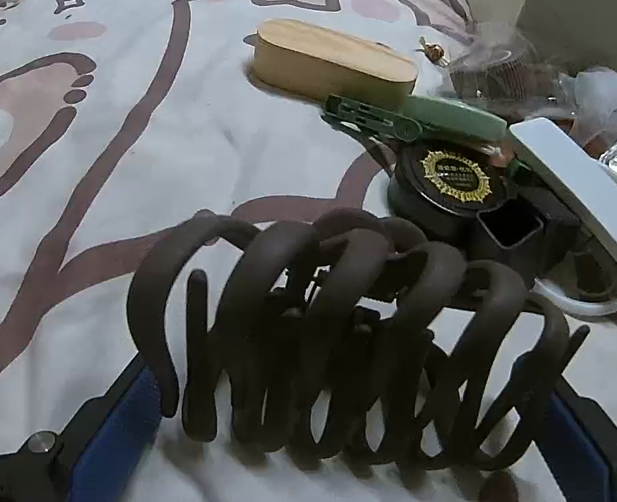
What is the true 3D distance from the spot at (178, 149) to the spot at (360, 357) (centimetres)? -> 11.4 cm
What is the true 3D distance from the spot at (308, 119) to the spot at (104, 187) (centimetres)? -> 9.6 cm
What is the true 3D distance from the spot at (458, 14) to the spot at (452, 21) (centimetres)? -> 2.8 cm
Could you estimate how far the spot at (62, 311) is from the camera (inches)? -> 4.2 in
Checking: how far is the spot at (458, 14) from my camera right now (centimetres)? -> 30.8 cm
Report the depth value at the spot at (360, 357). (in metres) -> 0.089 m
